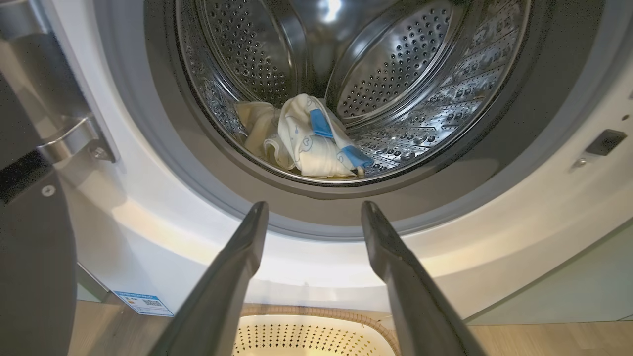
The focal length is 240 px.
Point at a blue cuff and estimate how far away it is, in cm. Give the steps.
Position in the image: (322, 129)
Endpoints: (312, 109), (326, 137)
Size in pixels = √((326 - 312)² + (137 - 109)²) = 31 px
True size ≈ 3.9 cm
Distance = focal length × true size / size in pixels = 240 × 3.9 / 31 = 30.2 cm
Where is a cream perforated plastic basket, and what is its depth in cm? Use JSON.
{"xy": [280, 335], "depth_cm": 41.4}
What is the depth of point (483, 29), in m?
0.36
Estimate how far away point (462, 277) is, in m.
0.30
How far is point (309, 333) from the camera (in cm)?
41.0
